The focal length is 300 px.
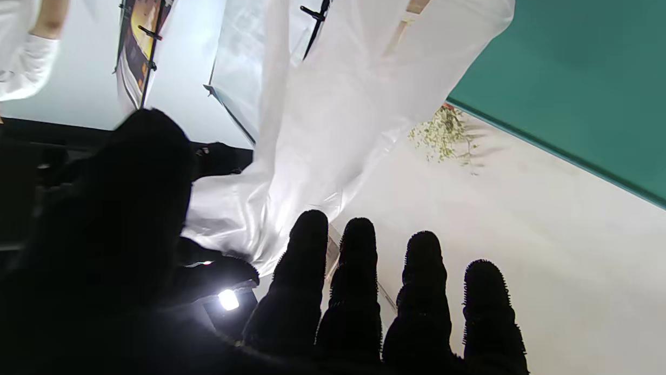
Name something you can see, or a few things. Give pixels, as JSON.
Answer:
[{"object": "plastic bag", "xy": [330, 126]}]

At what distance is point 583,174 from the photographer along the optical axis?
49.3cm

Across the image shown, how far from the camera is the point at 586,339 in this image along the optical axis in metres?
0.467

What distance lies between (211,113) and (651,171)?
2946 millimetres

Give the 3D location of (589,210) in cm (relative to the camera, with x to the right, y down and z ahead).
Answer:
(42.4, 3.9, 48.3)

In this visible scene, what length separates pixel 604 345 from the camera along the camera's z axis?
1.480 ft

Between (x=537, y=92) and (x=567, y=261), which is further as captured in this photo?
(x=567, y=261)

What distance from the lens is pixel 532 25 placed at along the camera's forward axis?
21.2cm

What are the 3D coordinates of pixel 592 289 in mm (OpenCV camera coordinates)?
(419, 166, 470)

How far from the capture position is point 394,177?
2.569ft

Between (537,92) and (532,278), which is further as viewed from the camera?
(532,278)

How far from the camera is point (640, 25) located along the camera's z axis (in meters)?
0.169

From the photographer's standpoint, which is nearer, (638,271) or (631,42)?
(631,42)

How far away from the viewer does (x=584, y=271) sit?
480mm

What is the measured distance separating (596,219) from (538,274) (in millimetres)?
129

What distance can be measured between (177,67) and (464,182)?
98.98 inches

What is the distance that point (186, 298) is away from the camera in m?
0.170

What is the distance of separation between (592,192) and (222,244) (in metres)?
0.580
